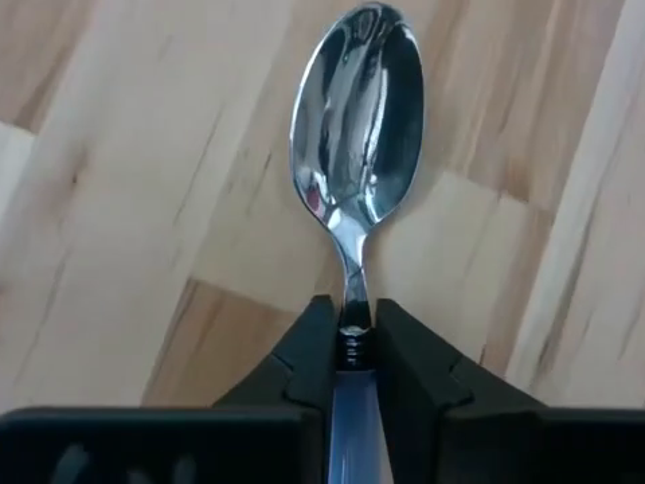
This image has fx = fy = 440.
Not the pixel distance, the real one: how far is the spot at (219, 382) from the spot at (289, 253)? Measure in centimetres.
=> About 3 cm.
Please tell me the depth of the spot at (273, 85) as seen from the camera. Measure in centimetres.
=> About 8 cm.
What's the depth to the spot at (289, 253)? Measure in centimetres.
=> About 9 cm.
